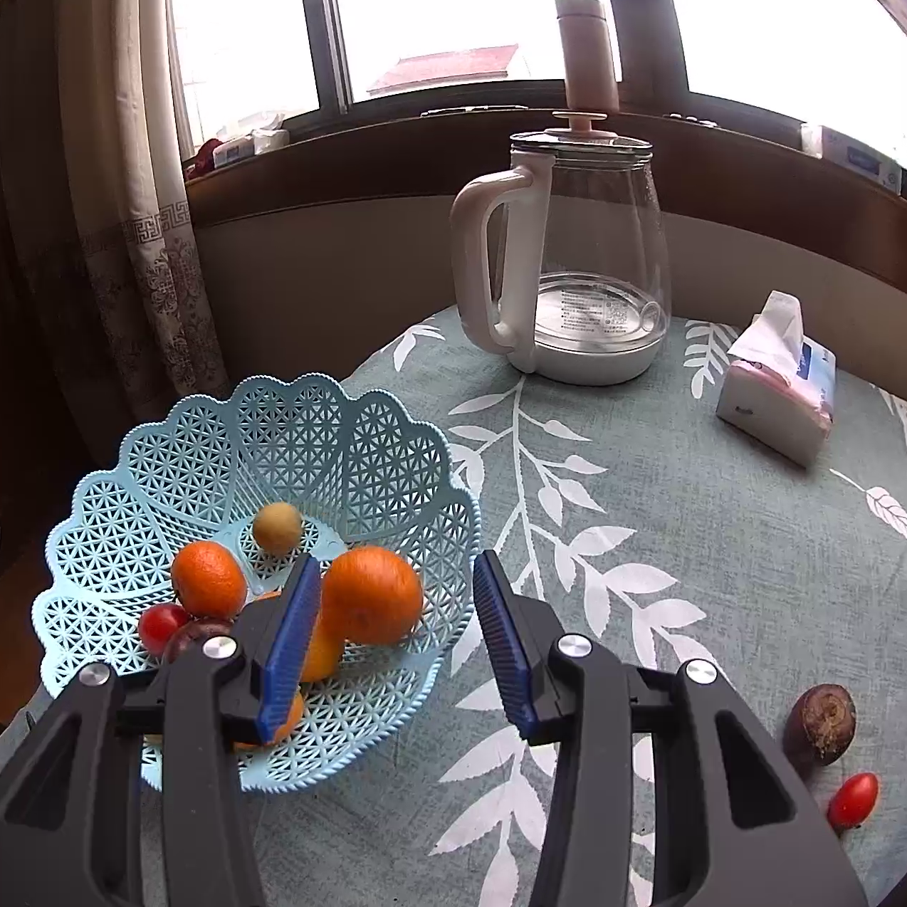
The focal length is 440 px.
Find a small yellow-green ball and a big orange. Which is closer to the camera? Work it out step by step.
Small yellow-green ball: at (277, 527), depth ~ 21.4 cm
Big orange: at (373, 594), depth ~ 15.3 cm
Depths: 15.3 < 21.4
Closer to the camera: big orange
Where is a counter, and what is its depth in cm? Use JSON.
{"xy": [686, 552], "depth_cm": 18.9}
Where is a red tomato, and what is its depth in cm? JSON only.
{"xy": [163, 626], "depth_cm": 17.1}
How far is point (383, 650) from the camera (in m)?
0.164
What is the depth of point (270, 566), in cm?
21.8
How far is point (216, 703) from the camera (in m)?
0.061
